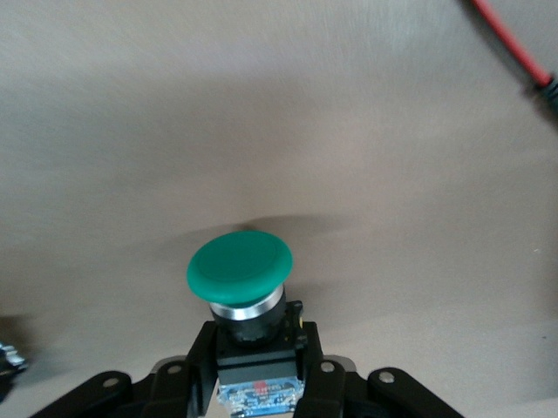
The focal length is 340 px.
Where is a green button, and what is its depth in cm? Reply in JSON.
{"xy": [239, 267], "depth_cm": 12.2}
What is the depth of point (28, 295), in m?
0.157
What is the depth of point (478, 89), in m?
0.128
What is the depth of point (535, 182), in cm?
14.6
